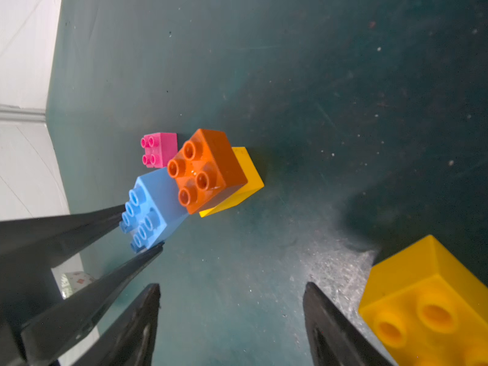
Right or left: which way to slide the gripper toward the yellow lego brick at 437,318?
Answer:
Right
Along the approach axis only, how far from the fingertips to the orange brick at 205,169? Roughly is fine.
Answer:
3 cm
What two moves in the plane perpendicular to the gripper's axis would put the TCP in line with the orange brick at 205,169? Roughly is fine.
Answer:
Left: 1 cm, then up: 5 cm
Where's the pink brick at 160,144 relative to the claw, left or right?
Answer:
Left
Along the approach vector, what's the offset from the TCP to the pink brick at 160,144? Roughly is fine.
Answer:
13 cm
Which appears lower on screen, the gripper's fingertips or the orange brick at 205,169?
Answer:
The gripper's fingertips
